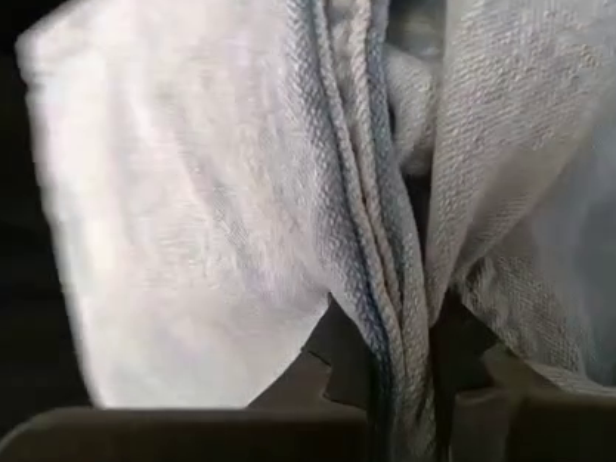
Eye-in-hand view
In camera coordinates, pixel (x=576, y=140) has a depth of 4 inches.
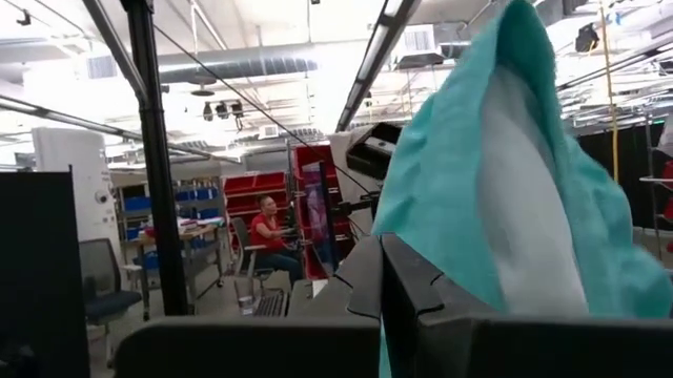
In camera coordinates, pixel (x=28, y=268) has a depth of 88 inches.
